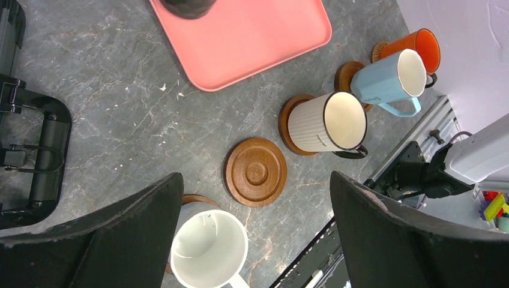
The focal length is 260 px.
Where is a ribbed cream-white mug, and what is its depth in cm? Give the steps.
Pixel: (328, 121)
Edges: (288, 125), (366, 125)
Apparent size = 366 - 288 = 78 px
Actual size: about 12.1 cm
Distance from the camera = focal length * actual size / apparent size = 260 * 12.1 / 78 = 40.3 cm
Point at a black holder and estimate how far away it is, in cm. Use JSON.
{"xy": [18, 98], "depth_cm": 25.5}
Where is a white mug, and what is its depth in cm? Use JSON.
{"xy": [209, 246], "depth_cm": 36.4}
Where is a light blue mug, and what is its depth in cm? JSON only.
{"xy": [389, 81], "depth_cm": 43.3}
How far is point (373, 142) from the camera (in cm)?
55.9
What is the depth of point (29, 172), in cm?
26.7
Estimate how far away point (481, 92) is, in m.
0.645
